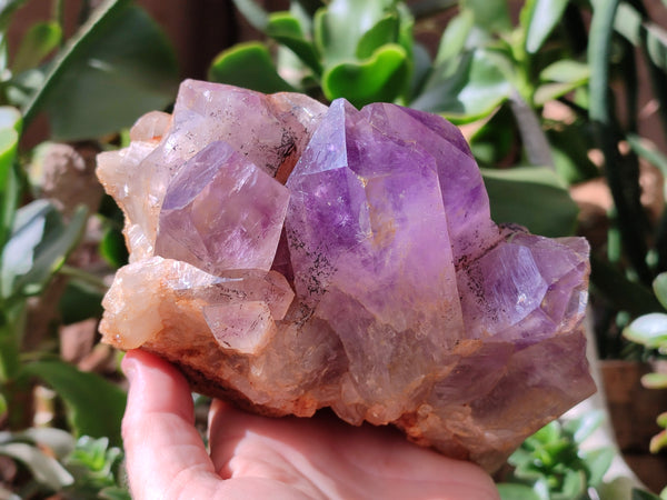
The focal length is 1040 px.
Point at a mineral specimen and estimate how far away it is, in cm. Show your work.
Location: (341, 270)
Endpoints: (98, 170), (591, 383)
Size in the image = √((591 − 98)² + (383 − 170)²) = 537 px
Physical size ≈ 15.9 cm
Distance from the camera = focal length × physical size / size in the image = 1040 × 15.9 / 537 = 30.8 cm
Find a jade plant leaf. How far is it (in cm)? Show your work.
Location: (83, 398)
Endpoints: (37, 361), (120, 437)
Size in the image = √((120 − 37)² + (437 − 361)²) = 113 px
Physical size ≈ 4.4 cm
Distance from the camera = focal length × physical size / size in the image = 1040 × 4.4 / 113 = 40.5 cm
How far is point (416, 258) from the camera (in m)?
0.300
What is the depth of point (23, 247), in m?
0.415
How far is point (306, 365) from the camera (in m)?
0.311
